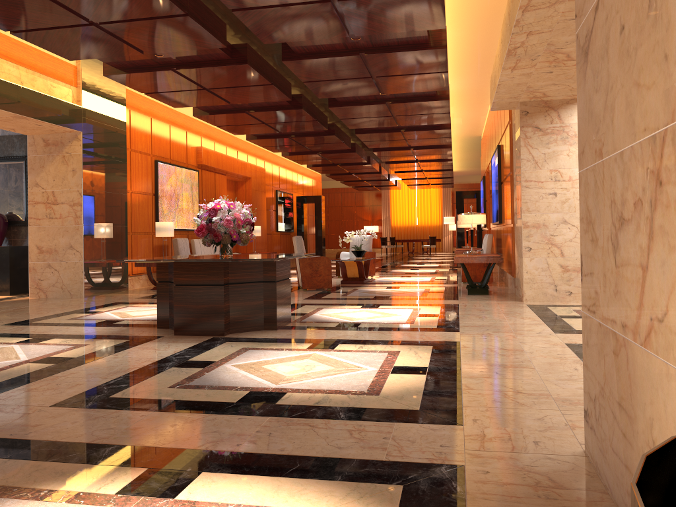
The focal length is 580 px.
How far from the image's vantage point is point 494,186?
1205 centimetres

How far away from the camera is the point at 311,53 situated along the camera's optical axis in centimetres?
771

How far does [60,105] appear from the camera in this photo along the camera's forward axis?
30.0ft

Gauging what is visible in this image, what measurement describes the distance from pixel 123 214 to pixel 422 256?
1703 cm

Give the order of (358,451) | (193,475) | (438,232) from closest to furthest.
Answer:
(193,475), (358,451), (438,232)

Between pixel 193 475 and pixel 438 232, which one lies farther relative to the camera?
pixel 438 232

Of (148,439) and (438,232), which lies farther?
(438,232)

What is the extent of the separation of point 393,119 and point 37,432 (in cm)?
988

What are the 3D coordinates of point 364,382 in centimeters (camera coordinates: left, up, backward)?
(-17, -97, -373)

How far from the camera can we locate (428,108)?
1084cm

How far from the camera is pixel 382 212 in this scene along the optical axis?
32.9 meters

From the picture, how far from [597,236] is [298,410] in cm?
180

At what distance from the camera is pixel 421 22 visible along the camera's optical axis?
6.46m

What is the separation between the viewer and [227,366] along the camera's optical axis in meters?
4.26

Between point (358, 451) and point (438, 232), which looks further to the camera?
point (438, 232)

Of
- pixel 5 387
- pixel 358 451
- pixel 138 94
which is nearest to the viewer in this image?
pixel 358 451

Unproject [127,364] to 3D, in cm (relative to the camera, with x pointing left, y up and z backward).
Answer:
(159, -101, -442)

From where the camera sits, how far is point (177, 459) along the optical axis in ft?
8.13

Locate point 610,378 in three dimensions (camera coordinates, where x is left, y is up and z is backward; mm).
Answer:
(-961, -524, -2064)

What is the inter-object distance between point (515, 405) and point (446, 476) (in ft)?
3.51

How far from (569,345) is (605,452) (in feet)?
9.35

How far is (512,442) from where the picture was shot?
2.61m

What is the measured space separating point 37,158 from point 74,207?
1.09 m
